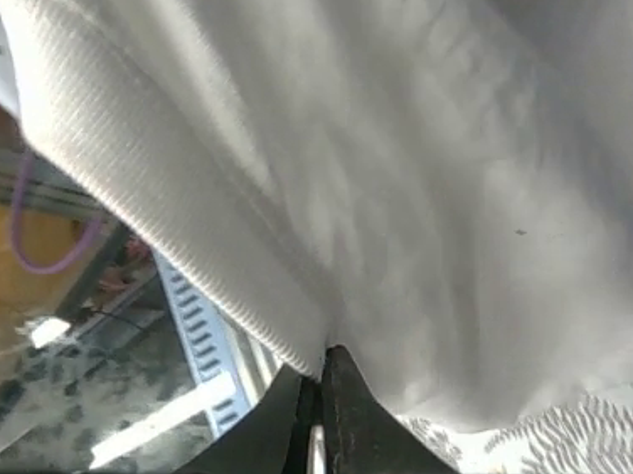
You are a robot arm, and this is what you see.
From the camera's point of view, which is nearer: the spot at pixel (159, 37) or the spot at pixel (170, 345)? the spot at pixel (159, 37)
Compared to the spot at pixel (382, 348), how much farther from the lens is the spot at pixel (41, 330)? Use inches. Roughly is fine. 18 inches
Compute the depth of the spot at pixel (255, 19) in camera coordinates. Use inches. Roughly is fine. 5 inches
Find the distance between the spot at pixel (382, 348) and the spot at pixel (255, 19). Use inches. Roughly is fine. 3 inches
Could you estimate how far the spot at pixel (413, 471) is from the camera? Use inches. Roughly is fine. 3 inches
